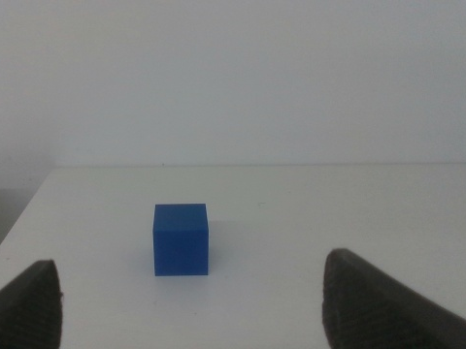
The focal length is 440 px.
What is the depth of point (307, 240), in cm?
47.2
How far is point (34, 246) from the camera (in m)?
0.475
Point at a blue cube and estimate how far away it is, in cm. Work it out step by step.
Pixel: (180, 218)
Opposite edges: (180, 205), (181, 274)
Size in pixels = sqrt((181 - 180)^2 + (274 - 205)^2) = 69 px
Real size: about 6.8 cm
Depth = focal length * real size / size in pixels = 440 * 6.8 / 69 = 43.4 cm
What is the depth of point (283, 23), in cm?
56.7
